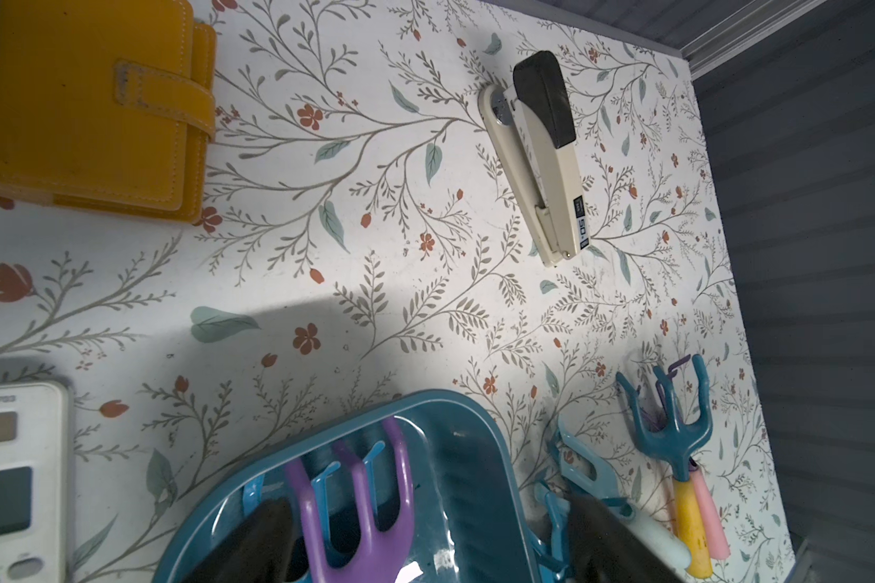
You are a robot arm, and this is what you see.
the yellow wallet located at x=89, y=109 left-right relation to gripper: left
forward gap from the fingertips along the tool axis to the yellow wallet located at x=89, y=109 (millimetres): 114
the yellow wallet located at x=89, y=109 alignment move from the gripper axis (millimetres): left by 147, up by 94
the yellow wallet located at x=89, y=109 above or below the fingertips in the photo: above
